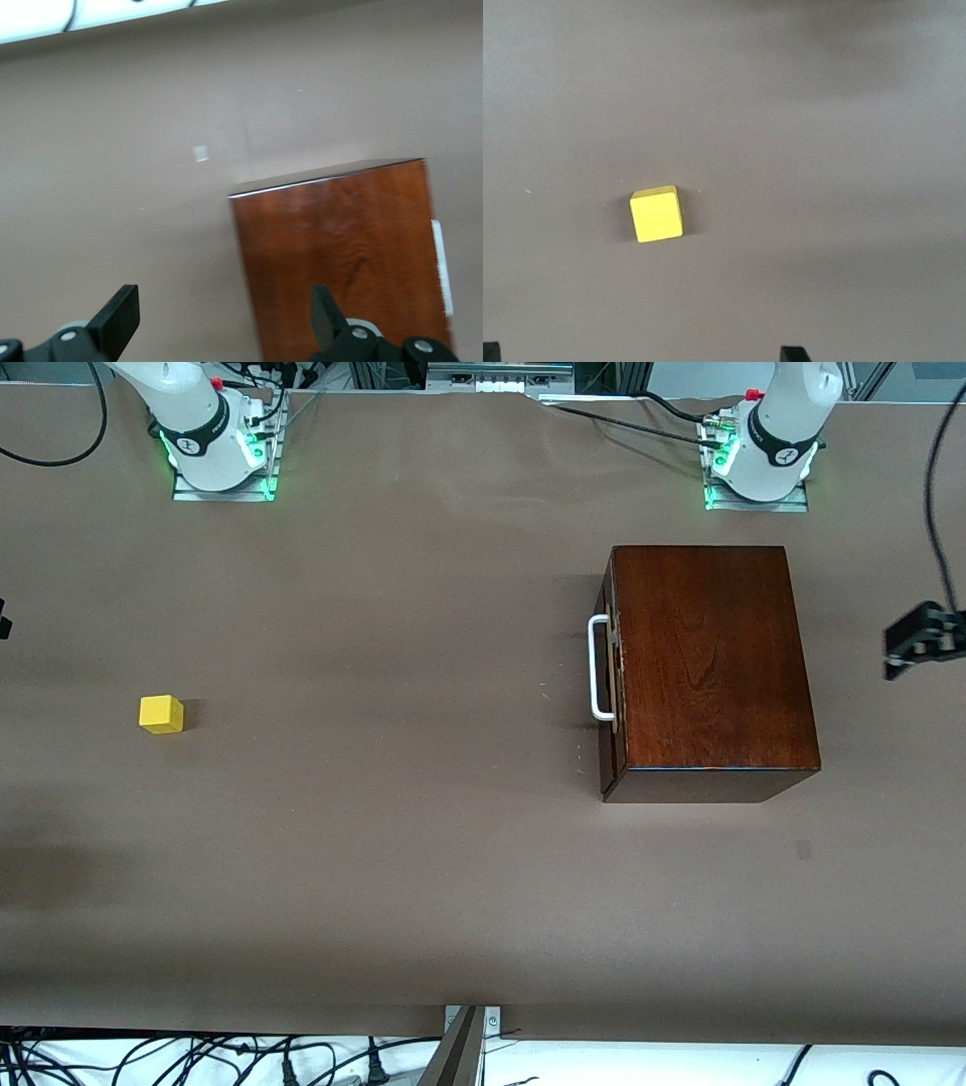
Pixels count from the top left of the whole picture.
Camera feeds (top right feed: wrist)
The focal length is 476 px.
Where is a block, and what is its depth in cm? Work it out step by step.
Pixel: (656, 213)
Opposite edges: (632, 217), (680, 210)
Apparent size = √((680 - 632)² + (217 - 210)²) = 49 px
Actual size ≈ 5.3 cm
Depth = focal length × actual size / apparent size = 476 × 5.3 / 49 = 51.5 cm
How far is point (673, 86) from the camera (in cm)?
53.5
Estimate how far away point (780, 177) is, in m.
0.55
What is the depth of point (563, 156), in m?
0.55
